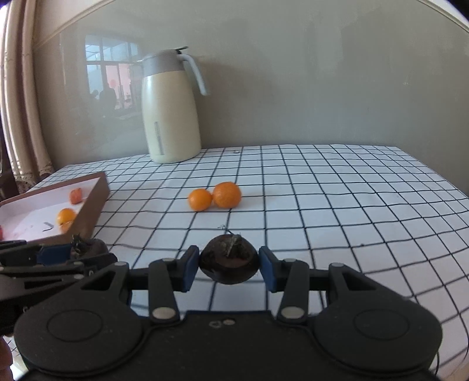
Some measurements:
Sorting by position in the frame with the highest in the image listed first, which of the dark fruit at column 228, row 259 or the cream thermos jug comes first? the cream thermos jug
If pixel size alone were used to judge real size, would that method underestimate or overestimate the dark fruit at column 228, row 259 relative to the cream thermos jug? overestimate
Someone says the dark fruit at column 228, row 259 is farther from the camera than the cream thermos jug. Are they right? no
